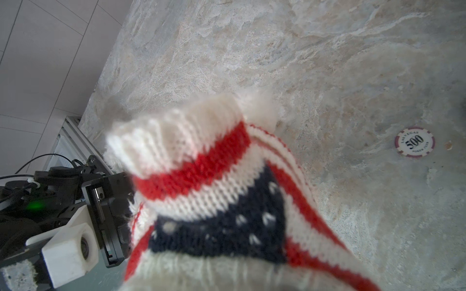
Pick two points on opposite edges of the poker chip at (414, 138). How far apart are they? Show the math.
Real span: about 4.0 cm
Endpoints: (413, 127), (416, 157)
Apparent span = sqrt((416 - 413)^2 + (157 - 127)^2) = 30 px
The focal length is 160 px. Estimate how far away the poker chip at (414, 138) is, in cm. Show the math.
Depth = focal length * real span / apparent span = 160 * 4.0 / 30 = 21.3 cm
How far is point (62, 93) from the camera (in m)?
0.537
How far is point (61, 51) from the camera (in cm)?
48.8
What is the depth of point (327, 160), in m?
0.269
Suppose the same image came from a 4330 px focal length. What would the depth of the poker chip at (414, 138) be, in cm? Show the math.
Depth = focal length * real span / apparent span = 4330 * 4.0 / 30 = 577.3 cm
